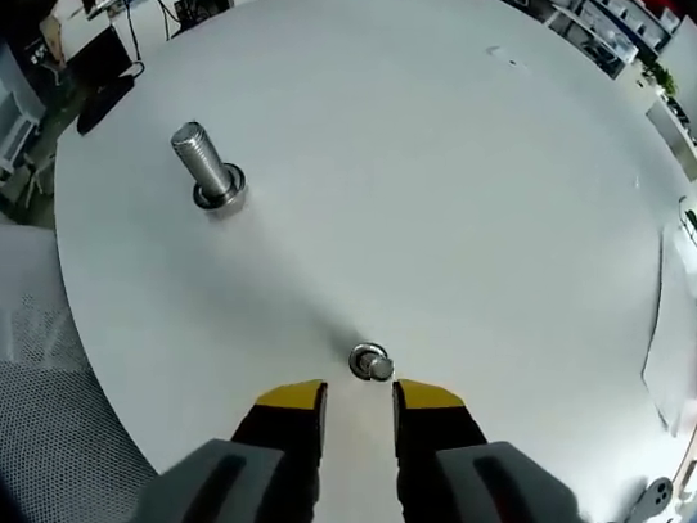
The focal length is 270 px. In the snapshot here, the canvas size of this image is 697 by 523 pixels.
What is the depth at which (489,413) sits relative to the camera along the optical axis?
131 mm

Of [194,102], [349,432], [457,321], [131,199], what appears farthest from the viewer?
[194,102]

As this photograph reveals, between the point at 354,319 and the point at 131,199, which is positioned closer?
the point at 354,319

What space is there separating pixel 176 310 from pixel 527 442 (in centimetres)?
25.0

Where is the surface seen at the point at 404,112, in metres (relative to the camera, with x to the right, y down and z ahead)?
(0.048, -0.127, 0.203)

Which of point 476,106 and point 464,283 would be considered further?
point 476,106

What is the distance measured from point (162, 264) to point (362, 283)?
136mm

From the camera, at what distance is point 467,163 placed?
0.188 meters

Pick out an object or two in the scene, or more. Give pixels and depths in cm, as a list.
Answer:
- threaded stud [203, 167]: 12.6 cm
- washer [369, 363]: 13.2 cm

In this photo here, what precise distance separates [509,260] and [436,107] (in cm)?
14.9

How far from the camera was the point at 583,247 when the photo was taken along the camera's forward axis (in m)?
0.170

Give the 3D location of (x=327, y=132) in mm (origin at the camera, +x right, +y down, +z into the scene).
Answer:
(-16, -99, 192)

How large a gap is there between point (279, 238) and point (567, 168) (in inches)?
11.04

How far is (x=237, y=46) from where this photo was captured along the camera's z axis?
0.815 feet

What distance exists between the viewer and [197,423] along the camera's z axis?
0.124m

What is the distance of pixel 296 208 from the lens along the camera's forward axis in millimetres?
170

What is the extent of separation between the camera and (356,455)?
12.4cm

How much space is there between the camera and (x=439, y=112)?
0.675 ft
